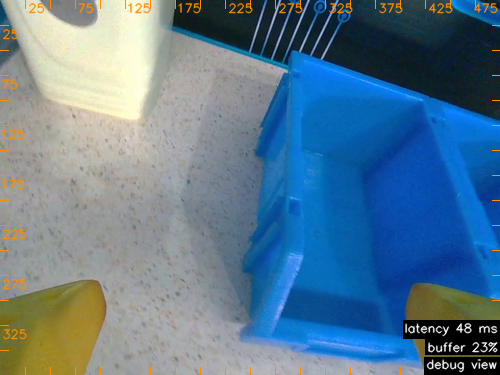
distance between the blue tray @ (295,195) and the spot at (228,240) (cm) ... 11
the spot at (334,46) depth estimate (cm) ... 47
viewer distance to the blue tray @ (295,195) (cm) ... 19
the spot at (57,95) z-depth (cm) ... 31
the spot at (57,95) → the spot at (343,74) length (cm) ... 29
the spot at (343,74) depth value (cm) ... 29
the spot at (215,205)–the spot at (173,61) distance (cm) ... 22
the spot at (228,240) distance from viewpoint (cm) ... 28
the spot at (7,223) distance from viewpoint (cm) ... 24
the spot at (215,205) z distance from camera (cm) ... 30
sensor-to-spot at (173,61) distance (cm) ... 40
